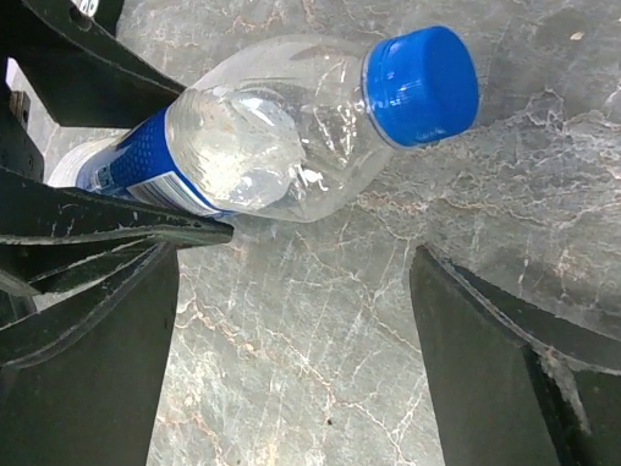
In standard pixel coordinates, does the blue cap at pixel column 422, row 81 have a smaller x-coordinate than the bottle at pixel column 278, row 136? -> No.
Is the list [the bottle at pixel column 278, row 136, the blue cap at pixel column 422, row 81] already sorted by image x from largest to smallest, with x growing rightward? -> No.
